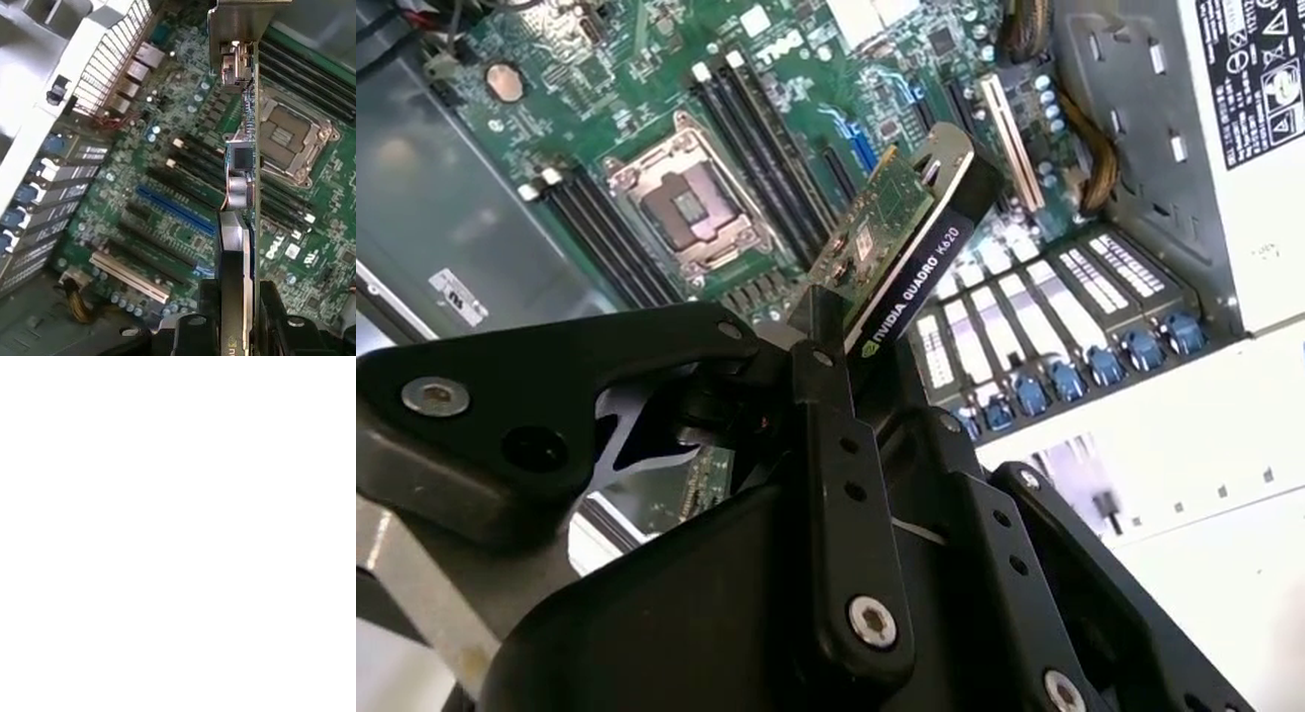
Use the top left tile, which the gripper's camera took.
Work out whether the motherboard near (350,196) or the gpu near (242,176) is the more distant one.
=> the motherboard
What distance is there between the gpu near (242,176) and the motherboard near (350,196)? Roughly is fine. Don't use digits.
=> two hundred seventy-seven millimetres
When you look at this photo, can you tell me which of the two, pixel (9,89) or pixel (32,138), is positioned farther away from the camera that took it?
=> pixel (9,89)
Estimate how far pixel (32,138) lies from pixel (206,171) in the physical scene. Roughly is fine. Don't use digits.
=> one hundred eighty-three millimetres
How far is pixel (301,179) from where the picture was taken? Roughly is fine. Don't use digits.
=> three hundred ninety millimetres
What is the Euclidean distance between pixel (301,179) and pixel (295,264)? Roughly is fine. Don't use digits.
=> eighty-seven millimetres
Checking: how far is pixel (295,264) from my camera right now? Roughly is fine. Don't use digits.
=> three hundred ninety-nine millimetres
